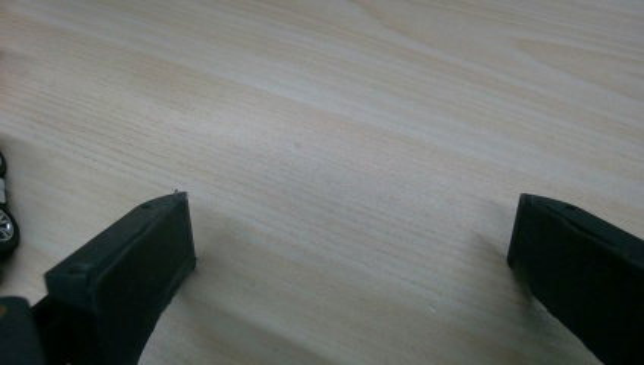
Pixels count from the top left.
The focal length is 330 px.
In this image, the depth of the spot at x=427, y=67 is roughly 134 mm.
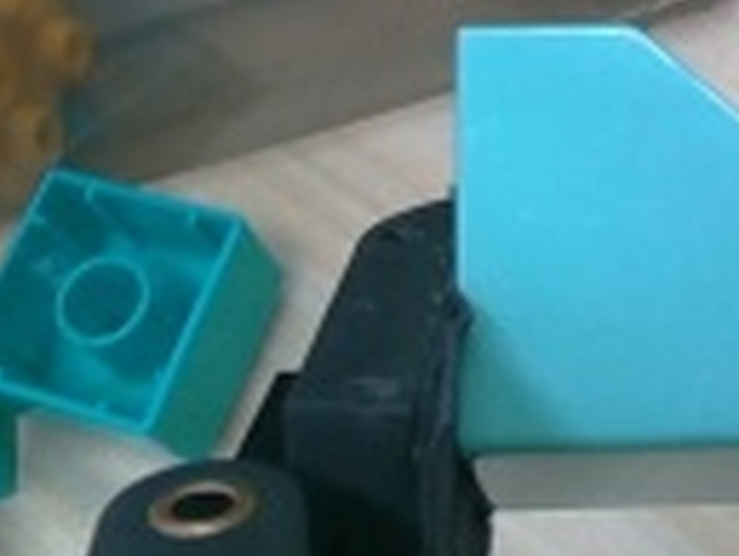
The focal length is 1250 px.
In this image, the depth of the spot at x=123, y=381 is roughly 180 mm.
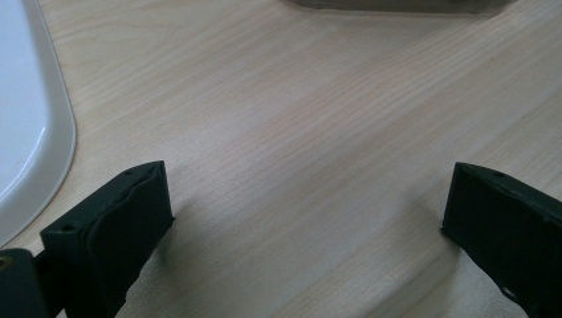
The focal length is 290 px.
In this image, the depth of the spot at x=100, y=25 is roughly 144 mm.
